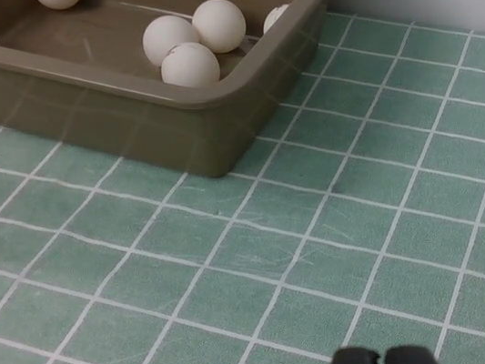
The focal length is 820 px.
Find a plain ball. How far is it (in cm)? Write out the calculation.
Position in the image: (188, 65)
Edges: (161, 65), (218, 65)
Size in pixels = 218 - 161 = 57 px
Physical size ≈ 3.9 cm
Distance = focal length * physical size / size in pixels = 820 * 3.9 / 57 = 56.1 cm
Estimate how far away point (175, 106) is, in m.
0.46
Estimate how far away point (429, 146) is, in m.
0.56
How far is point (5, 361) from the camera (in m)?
0.43
